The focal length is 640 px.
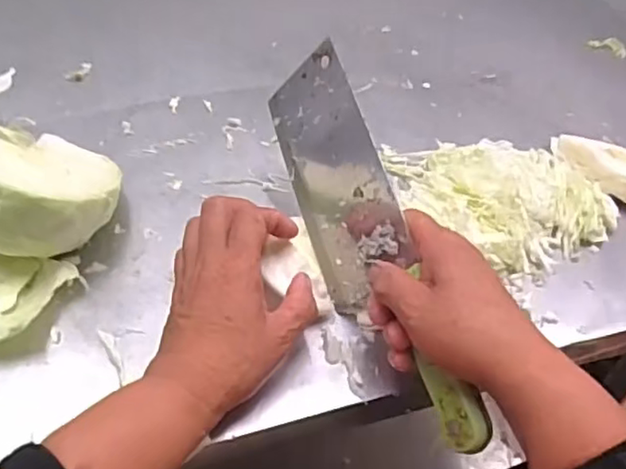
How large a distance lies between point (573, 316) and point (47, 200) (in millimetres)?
368

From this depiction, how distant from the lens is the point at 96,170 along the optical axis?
474mm

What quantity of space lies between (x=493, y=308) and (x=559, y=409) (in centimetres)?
5.9

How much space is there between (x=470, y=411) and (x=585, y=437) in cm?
7.1

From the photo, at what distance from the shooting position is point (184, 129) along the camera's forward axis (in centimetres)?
59.5

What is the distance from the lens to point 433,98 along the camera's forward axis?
2.104 ft

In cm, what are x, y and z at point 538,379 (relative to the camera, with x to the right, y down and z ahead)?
(11.2, 7.2, 31.5)

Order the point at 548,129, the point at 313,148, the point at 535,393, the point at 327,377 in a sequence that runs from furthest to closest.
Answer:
the point at 548,129
the point at 313,148
the point at 327,377
the point at 535,393

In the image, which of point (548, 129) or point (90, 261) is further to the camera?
point (548, 129)

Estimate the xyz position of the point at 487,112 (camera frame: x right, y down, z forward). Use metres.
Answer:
(0.172, -0.121, 0.631)

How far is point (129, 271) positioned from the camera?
0.473 meters

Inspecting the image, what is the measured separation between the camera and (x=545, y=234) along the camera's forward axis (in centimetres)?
49.3

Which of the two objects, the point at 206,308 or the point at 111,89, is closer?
the point at 206,308

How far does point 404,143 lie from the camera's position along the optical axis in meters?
0.592

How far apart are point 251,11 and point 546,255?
0.484 metres

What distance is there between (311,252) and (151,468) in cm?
20.0

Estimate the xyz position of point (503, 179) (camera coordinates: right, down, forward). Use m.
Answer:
(0.146, -0.043, 0.491)

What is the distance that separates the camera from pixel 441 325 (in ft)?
1.115

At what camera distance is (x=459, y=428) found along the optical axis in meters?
0.360

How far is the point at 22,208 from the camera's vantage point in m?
0.403

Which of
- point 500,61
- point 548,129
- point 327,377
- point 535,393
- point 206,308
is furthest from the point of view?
point 500,61

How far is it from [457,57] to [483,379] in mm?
457

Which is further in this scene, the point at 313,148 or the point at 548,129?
the point at 548,129
